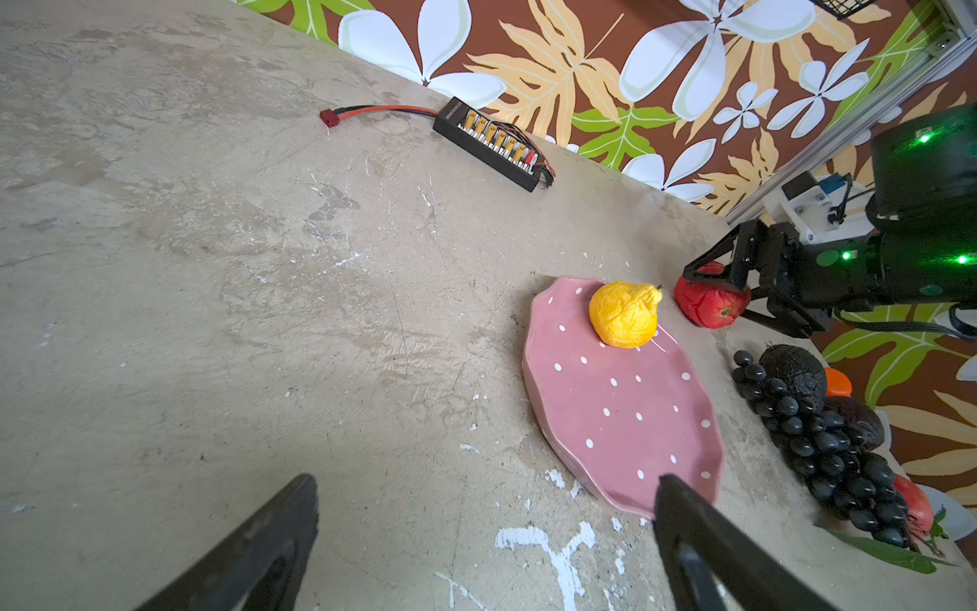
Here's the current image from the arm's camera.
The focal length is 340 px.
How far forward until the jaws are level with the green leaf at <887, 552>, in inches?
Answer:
~4.4 inches
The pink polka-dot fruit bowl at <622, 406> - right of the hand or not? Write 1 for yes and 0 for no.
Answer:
1
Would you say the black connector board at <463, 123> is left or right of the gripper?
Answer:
Left
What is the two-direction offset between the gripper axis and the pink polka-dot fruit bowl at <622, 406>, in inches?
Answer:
Right by 4.4 inches, down by 4.3 inches
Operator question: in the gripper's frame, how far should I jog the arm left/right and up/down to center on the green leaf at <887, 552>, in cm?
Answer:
Right by 35.3 centimeters, down by 23.2 centimeters
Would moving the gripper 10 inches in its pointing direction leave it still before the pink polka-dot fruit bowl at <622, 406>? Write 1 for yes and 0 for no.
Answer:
0
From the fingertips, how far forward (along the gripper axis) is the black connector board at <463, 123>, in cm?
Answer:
~39.4 centimeters
